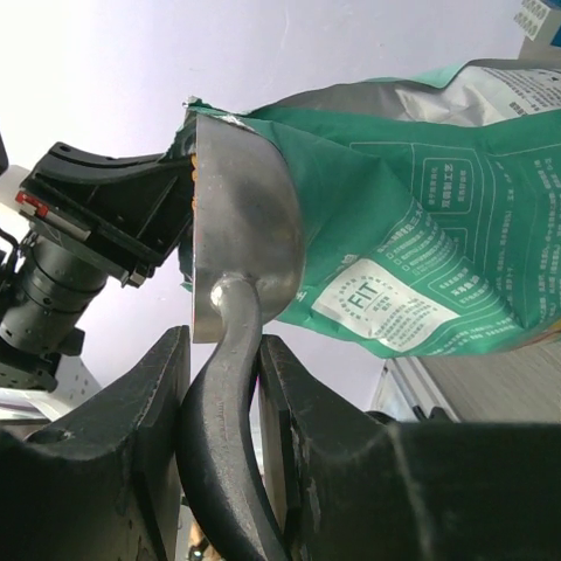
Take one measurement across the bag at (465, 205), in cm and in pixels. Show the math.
True size ≈ 17.8 cm
Endpoints: (455, 67), (476, 353)
Apparent size = √((476 − 455)² + (353 − 67)²) = 287 px
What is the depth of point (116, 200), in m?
0.324
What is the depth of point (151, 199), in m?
0.327
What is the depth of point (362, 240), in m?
0.265
